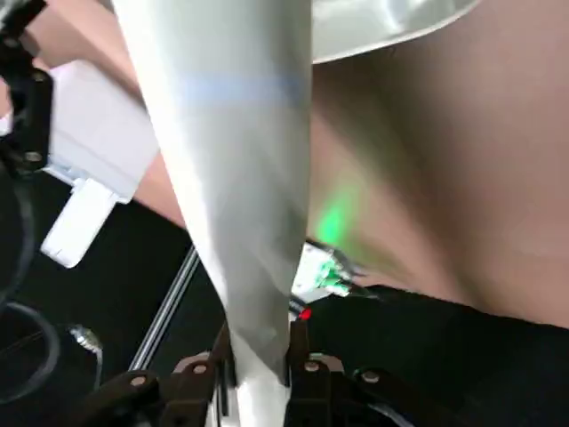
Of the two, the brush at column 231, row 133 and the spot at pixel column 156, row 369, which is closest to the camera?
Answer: The brush at column 231, row 133 sits closer.
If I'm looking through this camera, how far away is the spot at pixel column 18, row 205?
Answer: It's roughly 26.2 cm from the lens.
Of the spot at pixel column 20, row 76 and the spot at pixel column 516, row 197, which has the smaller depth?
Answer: The spot at pixel column 20, row 76, by the look of it.
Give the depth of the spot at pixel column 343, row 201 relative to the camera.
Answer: Roughly 46.6 cm from the viewpoint.
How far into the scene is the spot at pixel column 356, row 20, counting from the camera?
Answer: About 19.1 cm.
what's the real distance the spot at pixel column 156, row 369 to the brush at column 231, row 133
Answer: Roughly 126.8 cm in a straight line.
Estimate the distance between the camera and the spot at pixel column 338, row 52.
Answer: Depth: 20.7 cm.
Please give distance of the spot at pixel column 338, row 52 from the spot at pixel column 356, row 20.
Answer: Straight line: 2.0 cm.
